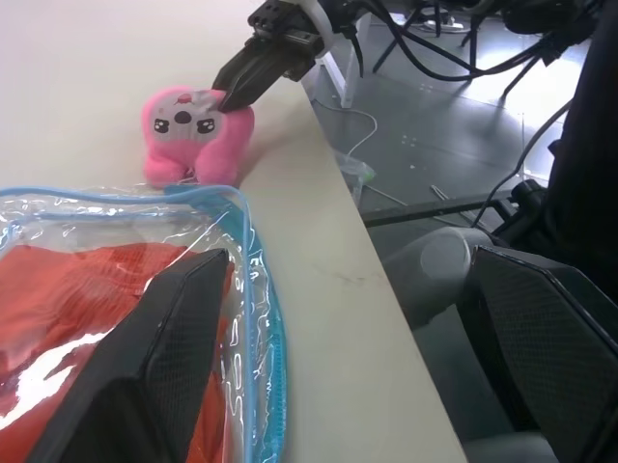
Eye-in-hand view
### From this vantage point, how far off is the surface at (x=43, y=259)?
about 23.2 cm

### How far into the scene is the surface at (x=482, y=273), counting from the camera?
about 9.6 cm

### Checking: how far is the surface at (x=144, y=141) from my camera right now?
about 33.9 cm

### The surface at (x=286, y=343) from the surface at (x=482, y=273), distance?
about 15.5 cm

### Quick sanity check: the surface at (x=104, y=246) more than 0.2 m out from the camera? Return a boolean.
true

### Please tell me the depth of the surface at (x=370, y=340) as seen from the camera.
about 24.1 cm

